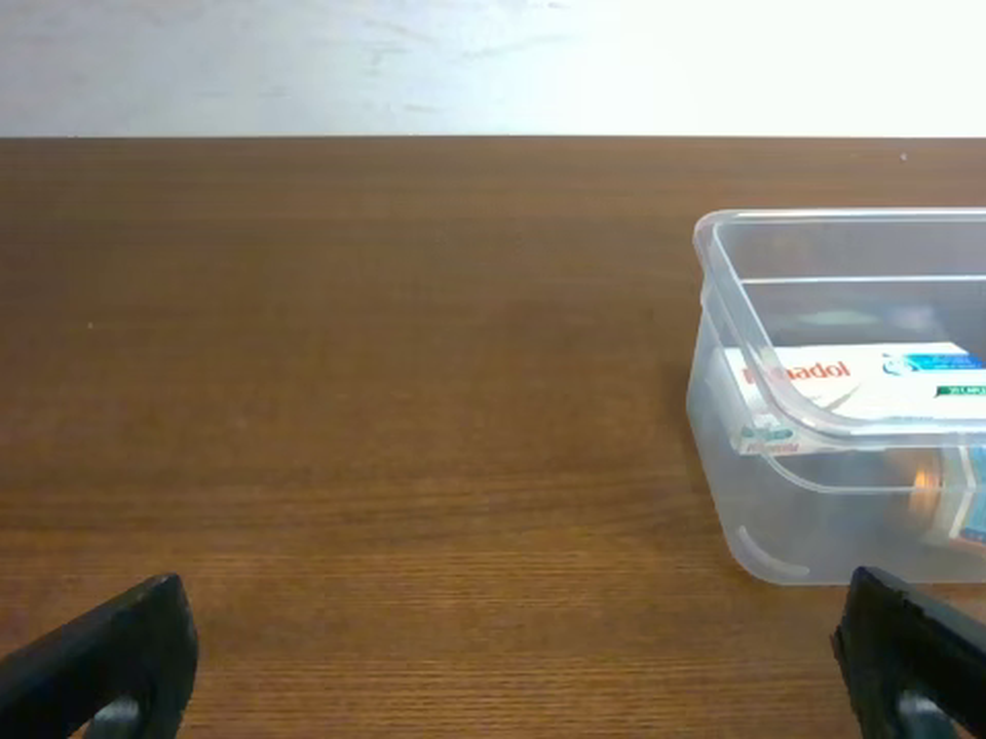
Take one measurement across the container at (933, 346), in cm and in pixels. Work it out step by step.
Real size ~ 15.7 cm
Edge pixels: (932, 209), (935, 579)
Apparent size = sqrt((935 - 932)**2 + (579 - 209)**2) = 370 px
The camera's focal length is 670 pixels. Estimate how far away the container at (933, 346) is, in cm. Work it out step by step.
Depth = focal length * real size / apparent size = 670 * 15.7 / 370 = 28.4 cm
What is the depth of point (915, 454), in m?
0.210
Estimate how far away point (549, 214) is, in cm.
48.2
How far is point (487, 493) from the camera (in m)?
0.293
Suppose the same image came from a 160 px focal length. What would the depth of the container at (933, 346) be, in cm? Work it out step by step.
Depth = focal length * real size / apparent size = 160 * 15.7 / 370 = 6.8 cm
